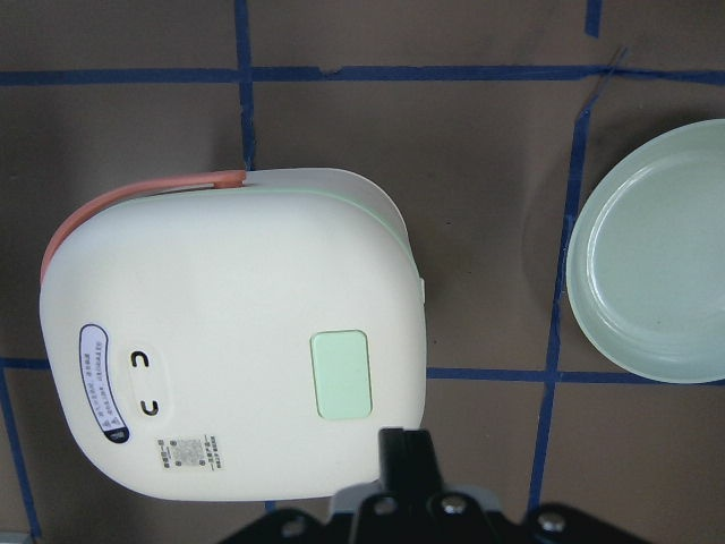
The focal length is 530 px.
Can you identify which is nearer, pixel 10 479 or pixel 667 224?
pixel 667 224

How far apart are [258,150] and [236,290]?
19.3cm

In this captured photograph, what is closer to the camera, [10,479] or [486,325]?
[486,325]

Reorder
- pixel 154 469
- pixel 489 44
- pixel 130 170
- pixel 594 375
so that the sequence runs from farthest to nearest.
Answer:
1. pixel 594 375
2. pixel 130 170
3. pixel 489 44
4. pixel 154 469

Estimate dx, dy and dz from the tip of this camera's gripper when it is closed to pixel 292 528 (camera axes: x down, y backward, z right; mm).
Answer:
(-7, 56, -26)

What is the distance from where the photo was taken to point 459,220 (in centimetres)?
40.7

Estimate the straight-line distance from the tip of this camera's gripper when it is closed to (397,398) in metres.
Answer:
0.088

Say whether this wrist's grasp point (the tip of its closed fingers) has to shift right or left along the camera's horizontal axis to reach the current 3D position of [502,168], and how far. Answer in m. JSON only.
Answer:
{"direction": "right", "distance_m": 0.091}

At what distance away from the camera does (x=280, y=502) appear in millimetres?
494

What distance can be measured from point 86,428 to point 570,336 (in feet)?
1.149

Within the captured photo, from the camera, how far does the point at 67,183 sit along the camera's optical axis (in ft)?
1.358

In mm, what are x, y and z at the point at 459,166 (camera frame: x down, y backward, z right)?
(-79, -395, 71)

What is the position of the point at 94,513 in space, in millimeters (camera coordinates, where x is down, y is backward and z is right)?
(237, -514, -265)

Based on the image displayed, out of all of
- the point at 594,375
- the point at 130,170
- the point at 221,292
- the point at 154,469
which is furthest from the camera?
the point at 594,375

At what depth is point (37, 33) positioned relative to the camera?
14.96 inches

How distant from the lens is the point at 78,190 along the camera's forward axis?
41.5cm

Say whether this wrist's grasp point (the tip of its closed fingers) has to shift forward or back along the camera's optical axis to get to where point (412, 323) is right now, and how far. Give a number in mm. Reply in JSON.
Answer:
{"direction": "forward", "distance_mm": 82}

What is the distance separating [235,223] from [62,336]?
3.95 inches

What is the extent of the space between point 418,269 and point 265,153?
14.8cm

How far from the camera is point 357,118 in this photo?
38.8 cm

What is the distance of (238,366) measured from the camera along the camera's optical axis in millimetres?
244

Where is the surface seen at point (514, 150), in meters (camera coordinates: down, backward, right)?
(-0.090, -0.389, 0.111)

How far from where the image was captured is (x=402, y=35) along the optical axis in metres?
0.370

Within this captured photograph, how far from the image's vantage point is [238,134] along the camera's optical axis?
39.5cm

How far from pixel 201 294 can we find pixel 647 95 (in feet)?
1.098

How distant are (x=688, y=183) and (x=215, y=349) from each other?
0.347 metres
